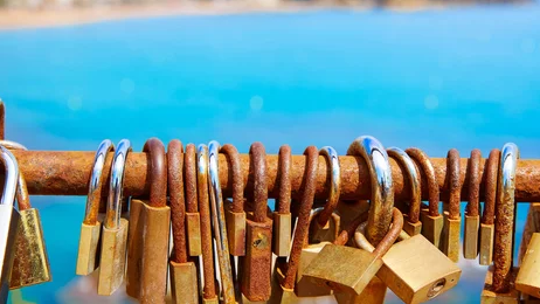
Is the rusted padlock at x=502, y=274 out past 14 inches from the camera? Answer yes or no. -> Yes.
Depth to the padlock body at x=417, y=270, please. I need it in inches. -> In camera coordinates, the padlock body at x=417, y=270 has a depth of 19.4 inches.
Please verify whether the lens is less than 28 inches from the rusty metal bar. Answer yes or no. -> Yes.
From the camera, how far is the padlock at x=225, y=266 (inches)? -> The camera depth at the padlock at x=225, y=266 is 20.5 inches.
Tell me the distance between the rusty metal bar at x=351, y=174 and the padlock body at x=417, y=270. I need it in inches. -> In the real scene, the rusty metal bar at x=351, y=174 and the padlock body at x=417, y=270 are separated by 2.4 inches, point to point.
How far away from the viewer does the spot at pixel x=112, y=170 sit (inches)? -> Relative to the camera, the spot at pixel x=112, y=170 sits at a depth of 19.9 inches.
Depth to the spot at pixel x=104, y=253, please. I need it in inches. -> The distance between the lens and the spot at pixel x=104, y=253 is 20.1 inches.
